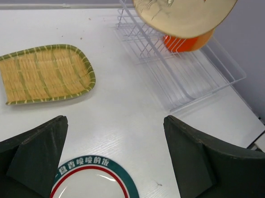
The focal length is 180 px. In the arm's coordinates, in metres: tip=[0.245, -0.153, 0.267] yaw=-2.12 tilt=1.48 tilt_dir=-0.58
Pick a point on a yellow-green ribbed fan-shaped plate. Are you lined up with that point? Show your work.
Yellow-green ribbed fan-shaped plate: at (45, 74)
Where the gripper would land if lowered straight down: (78, 173)
Offset right in the image ~ -0.112 m
Offset up in the image ~ 0.225 m
Image right, in the arm's axes = (cos(yaw), sin(yaw)) = (cos(-2.12), sin(-2.12)) = (-0.522, -0.853)
Image up, in the arm's axes = (-sin(yaw), cos(yaw)) = (0.853, -0.522)
Move = offset right * image right + offset up * image up = -0.112 * (-0.522, -0.853) + 0.225 * (0.853, -0.522) = (0.250, -0.022) m
New position = tip + move = (0.245, -0.153) + (0.250, -0.022) = (0.495, -0.175) m
Length of the move = sqrt(0.250**2 + (-0.022)**2) = 0.251 m
Lined up (within 0.02 m)? 0.251 >= 0.02, so no
